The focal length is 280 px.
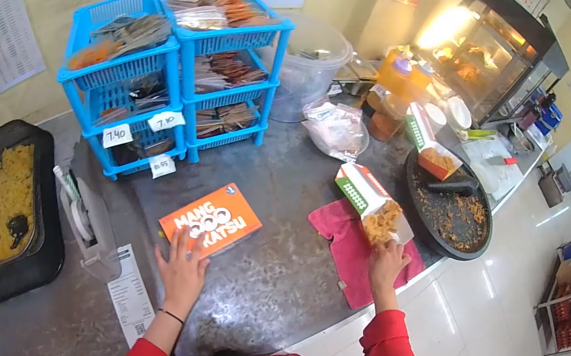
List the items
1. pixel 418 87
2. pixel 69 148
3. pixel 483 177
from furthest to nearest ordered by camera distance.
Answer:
pixel 483 177 → pixel 418 87 → pixel 69 148

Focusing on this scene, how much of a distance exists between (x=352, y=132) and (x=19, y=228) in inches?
34.05

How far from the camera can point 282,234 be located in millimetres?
589

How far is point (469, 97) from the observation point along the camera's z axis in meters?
0.873

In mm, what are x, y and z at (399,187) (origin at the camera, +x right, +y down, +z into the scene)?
(333, 22, 750)

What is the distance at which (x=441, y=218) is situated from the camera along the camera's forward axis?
0.663 m

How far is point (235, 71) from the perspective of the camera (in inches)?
21.43

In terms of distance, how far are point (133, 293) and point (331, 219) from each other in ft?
1.515

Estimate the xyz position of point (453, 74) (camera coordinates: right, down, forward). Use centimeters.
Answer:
(68.9, -43.6, 91.4)

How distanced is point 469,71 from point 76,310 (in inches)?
56.59

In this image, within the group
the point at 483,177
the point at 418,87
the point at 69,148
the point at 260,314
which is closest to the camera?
the point at 260,314

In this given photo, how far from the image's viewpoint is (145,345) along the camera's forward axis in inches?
12.92

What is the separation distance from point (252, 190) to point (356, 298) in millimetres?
339

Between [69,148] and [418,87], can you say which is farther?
[418,87]

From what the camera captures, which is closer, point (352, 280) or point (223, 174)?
point (352, 280)

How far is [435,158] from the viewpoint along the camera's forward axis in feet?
2.375

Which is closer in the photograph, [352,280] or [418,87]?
[352,280]

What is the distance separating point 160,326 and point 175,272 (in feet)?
0.332

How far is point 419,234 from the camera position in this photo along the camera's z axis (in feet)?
2.236

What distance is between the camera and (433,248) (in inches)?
25.94

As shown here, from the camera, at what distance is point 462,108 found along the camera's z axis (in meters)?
0.857

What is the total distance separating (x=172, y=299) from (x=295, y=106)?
22.06 inches

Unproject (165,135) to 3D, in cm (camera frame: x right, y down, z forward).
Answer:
(-30.1, -11.3, 64.5)
